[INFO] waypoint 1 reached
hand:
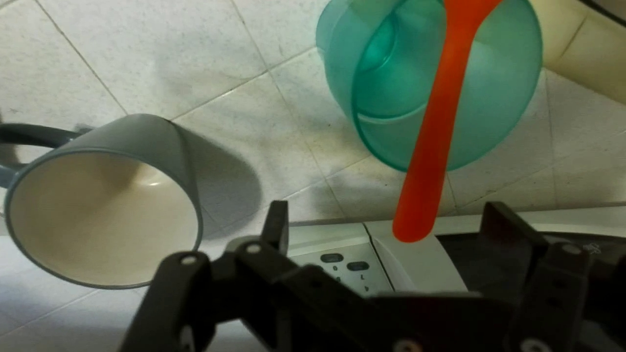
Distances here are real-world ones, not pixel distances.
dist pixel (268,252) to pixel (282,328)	1.0 inches.
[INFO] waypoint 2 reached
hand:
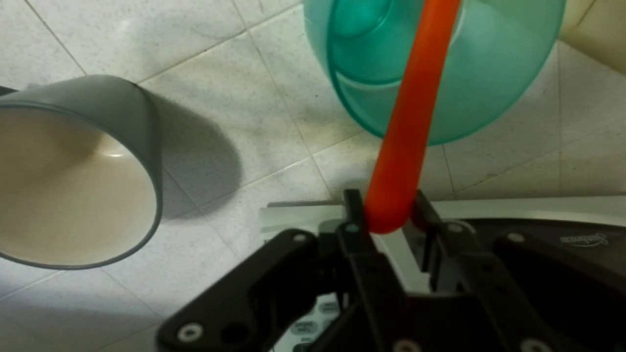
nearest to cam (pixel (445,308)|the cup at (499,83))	Pixel (445,308).
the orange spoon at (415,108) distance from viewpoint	5.6 inches.
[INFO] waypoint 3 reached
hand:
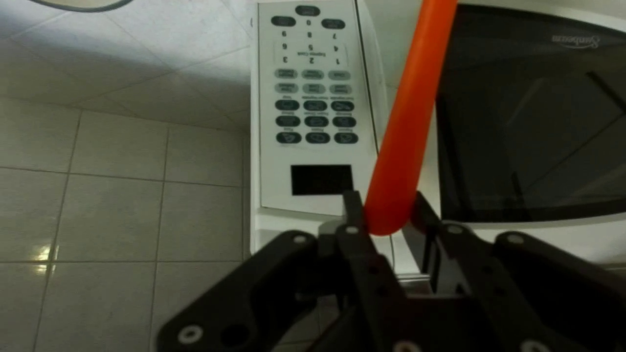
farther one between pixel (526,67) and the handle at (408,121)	Pixel (526,67).
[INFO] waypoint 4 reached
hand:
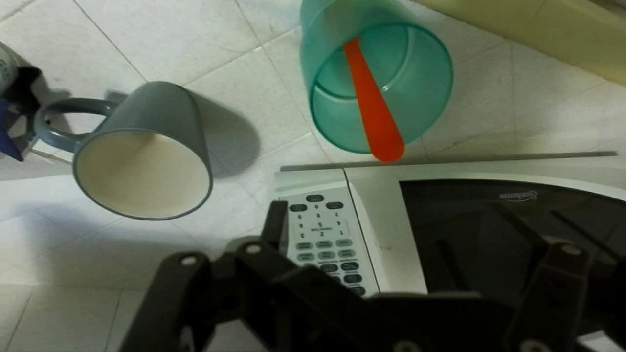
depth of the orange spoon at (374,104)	8.5 inches.
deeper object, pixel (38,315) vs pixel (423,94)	Pixel (38,315).
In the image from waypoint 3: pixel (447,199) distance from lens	8.8 inches.
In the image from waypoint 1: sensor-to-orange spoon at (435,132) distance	6.2 inches.
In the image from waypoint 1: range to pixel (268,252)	4.5 inches.
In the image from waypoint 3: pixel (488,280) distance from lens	3.7 inches.
